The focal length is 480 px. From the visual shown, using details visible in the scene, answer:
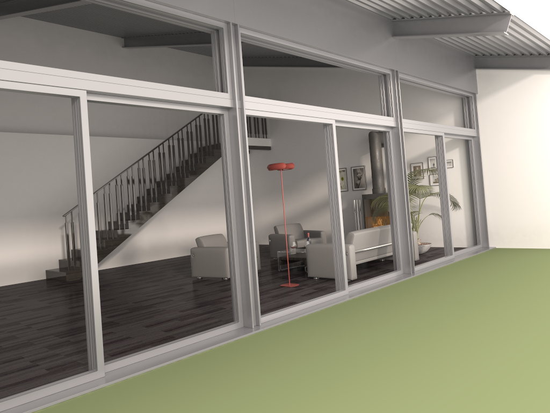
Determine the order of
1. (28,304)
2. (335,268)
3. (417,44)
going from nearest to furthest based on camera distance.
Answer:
(335,268), (28,304), (417,44)

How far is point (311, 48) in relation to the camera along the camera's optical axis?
577 centimetres

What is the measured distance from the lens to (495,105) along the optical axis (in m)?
9.29

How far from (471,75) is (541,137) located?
1749mm

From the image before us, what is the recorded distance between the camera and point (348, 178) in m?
11.7

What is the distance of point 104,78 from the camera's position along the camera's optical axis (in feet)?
12.5

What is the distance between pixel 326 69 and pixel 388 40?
5.09m

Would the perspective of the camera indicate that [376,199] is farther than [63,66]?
No

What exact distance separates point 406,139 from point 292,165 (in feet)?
15.1

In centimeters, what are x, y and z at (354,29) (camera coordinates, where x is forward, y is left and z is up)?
(640, -107, 213)

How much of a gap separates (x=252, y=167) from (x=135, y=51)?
452 cm

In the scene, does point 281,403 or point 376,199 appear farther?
point 376,199

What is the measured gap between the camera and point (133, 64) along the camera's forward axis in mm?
12753

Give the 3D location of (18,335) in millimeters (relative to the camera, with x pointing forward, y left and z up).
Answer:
(5185, 2794, -1608)

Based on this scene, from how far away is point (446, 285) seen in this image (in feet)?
20.2

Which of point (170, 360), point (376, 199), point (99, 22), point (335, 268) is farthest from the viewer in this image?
point (99, 22)

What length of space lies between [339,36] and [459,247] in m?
5.72

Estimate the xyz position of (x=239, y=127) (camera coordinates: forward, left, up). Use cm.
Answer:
(475, 36, 61)

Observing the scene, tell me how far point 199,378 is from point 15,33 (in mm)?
10124

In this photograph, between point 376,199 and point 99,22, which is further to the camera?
point 99,22

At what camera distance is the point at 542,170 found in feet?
28.7

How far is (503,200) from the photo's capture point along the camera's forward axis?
30.3ft

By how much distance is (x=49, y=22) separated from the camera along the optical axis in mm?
11208
